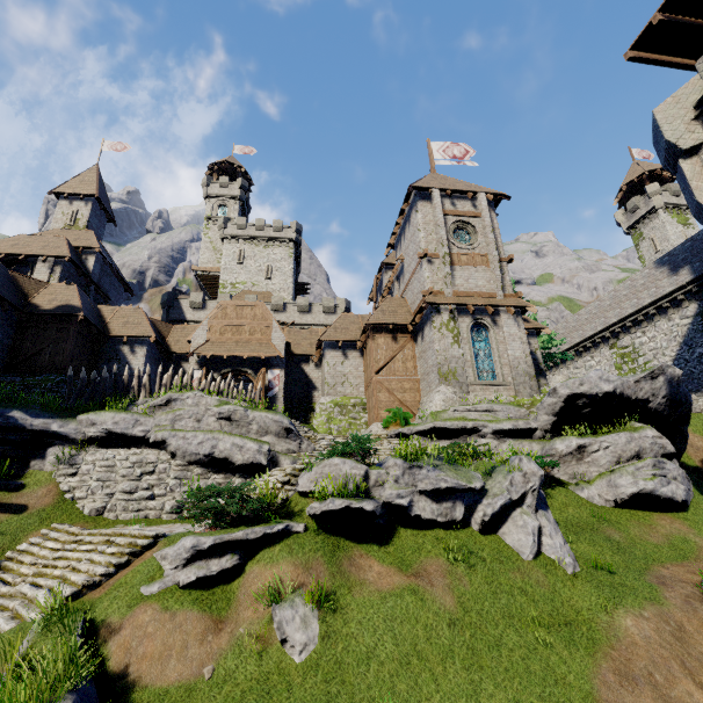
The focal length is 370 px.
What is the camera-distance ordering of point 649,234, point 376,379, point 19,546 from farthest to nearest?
point 649,234, point 376,379, point 19,546

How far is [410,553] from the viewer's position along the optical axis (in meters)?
10.1

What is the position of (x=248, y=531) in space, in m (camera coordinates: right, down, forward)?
(-2.52, 4.44, 9.14)

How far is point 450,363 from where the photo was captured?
831 inches

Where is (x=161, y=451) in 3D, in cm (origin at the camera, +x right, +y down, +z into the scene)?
(-791, 419, 1553)

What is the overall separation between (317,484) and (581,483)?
1069cm

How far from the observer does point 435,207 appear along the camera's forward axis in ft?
82.0

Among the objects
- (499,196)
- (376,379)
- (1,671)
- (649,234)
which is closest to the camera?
(1,671)

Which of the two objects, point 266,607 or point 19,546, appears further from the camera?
point 19,546

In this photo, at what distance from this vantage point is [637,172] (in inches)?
2070

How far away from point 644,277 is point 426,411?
19.2m

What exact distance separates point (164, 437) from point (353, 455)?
8.68 metres

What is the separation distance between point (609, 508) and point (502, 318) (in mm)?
11948

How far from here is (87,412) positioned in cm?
1660

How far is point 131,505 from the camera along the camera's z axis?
46.6ft

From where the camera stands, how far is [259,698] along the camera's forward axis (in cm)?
660

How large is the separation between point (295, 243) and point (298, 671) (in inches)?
2057

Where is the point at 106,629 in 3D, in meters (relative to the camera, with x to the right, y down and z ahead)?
(-5.03, 5.70, 7.63)

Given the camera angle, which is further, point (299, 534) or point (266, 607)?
point (299, 534)

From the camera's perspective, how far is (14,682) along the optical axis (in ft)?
17.9

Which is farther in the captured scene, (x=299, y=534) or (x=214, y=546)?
(x=299, y=534)

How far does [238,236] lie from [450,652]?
53428 mm

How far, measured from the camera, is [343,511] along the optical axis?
9.60 metres
